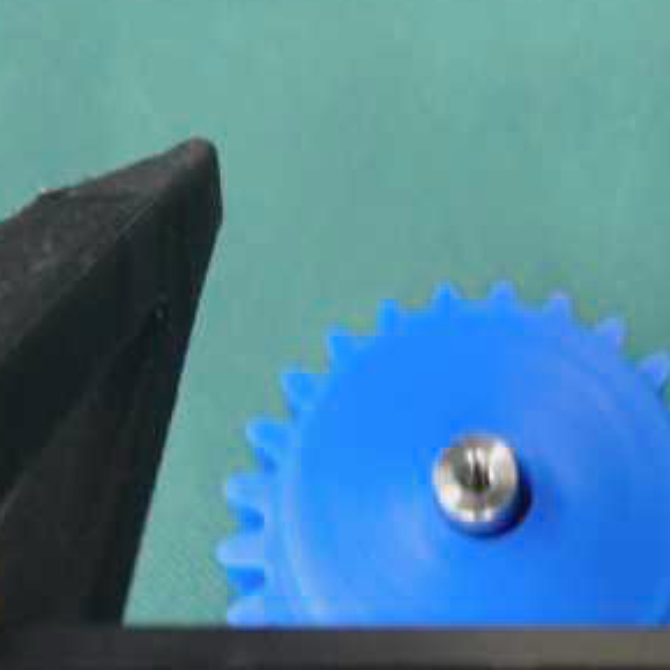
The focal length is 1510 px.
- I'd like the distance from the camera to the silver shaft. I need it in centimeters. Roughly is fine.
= 21
